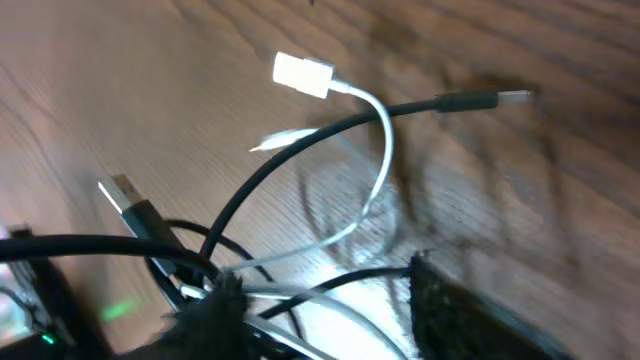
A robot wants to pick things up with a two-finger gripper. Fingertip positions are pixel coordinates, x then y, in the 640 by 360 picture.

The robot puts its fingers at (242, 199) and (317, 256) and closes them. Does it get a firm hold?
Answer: No

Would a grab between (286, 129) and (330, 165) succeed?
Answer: Yes

